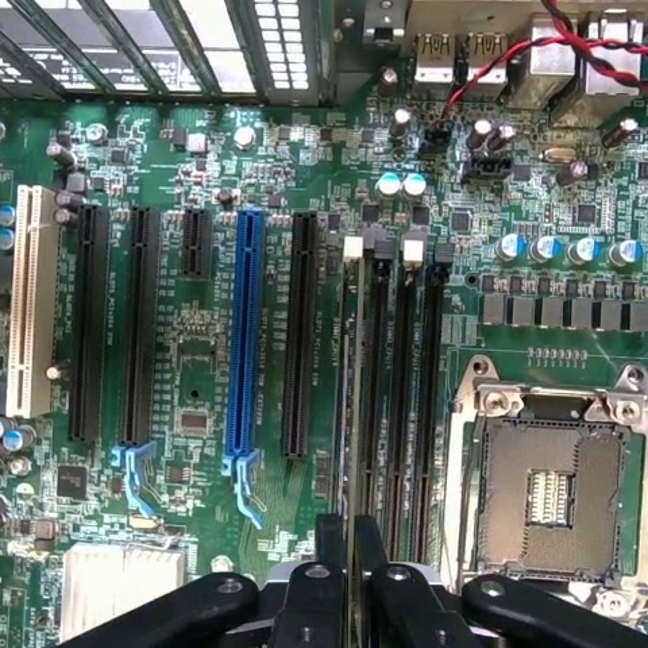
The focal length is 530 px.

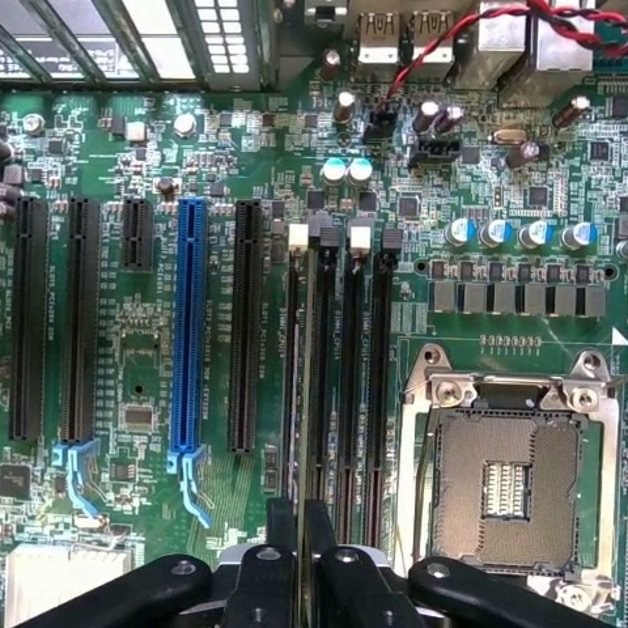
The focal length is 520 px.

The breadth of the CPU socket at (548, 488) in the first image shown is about 0.05 metres.
